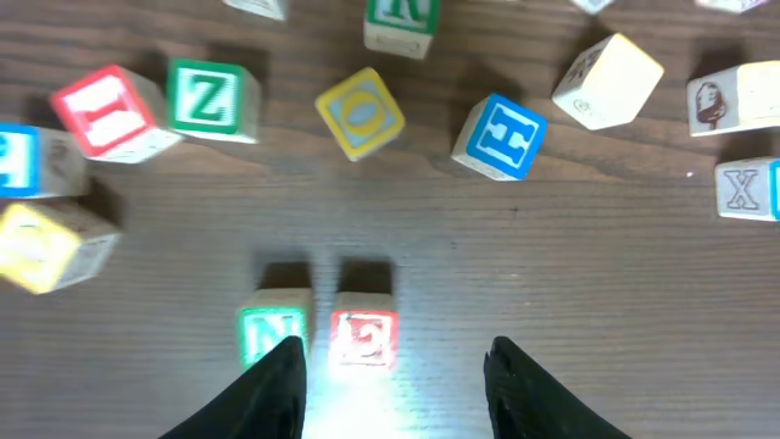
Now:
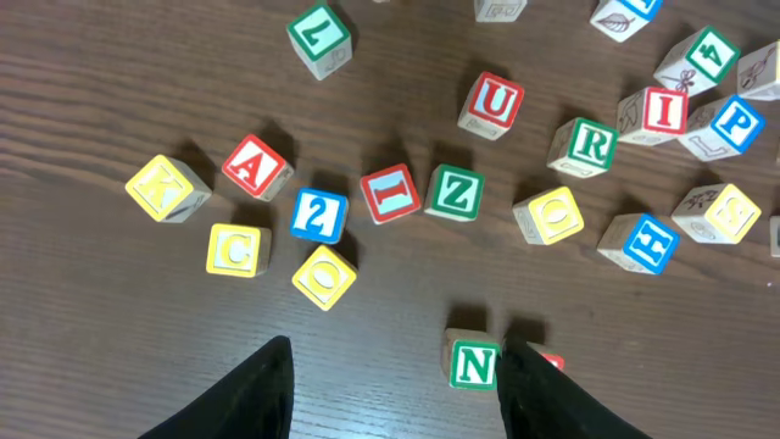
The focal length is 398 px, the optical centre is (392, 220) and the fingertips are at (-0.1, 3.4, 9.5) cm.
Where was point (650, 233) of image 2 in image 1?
[504, 122]
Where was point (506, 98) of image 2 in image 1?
out of view
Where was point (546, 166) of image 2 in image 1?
[365, 48]
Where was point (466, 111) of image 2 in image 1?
out of view
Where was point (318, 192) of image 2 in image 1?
out of view
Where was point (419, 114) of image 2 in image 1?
out of view
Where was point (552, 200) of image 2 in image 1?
[353, 92]
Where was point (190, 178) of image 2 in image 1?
out of view
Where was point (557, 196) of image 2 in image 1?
[360, 86]
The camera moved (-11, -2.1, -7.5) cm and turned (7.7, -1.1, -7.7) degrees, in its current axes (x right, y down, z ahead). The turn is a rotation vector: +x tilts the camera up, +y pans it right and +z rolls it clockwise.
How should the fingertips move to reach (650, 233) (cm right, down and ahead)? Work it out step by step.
Match in image 1: (504, 122)
Lens distortion: small
Without the rotation = (504, 122) rotated by (-7.7, 1.1, 7.7) degrees = (518, 193)
Disparity in x = 518 − 650 = -132 px
Pixels from centre = 518 − 392 = 126 px
Depth = (focal length × move right − pixels from centre × move ahead) ÷ disparity = (398 × (-11) − 126 × (-7.5)) ÷ (-132) = (-4378 − (-945)) ÷ (-132) = -3433 ÷ (-132) = 26.0 cm
Right of the camera ≈ 17.0 cm
Down from the camera ≈ 0.9 cm
Offset = (right, down, depth) − fingertips = (17.0, 0.9, 26.0) − (-0.1, 3.4, 9.5) = (17.1, -2.5, 16.5) cm
Between the fingers? no
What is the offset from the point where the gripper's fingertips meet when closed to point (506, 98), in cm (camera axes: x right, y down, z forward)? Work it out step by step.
Match in image 1: out of view, so can't triangulate
Depth by eye ≈ 25.3 cm
Right of the camera = (x − centre x) × depth ÷ focal length = (506 − 392) × 25.3 ÷ 398 = 7.2 cm
Down from the camera = (y − centre y) × depth ÷ focal length = (98 − 220) × 25.3 ÷ 398 = -7.8 cm
Offset = (right, down, depth) − fingertips = (7.2, -7.8, 25.3) − (-0.1, 3.4, 9.5) = (7.3, -11.2, 15.8) cm
Between the fingers? no
